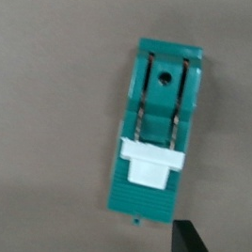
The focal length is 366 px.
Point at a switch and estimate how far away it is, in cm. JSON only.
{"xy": [159, 132], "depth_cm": 22.9}
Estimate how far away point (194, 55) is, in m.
0.239
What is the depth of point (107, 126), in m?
0.272
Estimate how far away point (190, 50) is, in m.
0.241
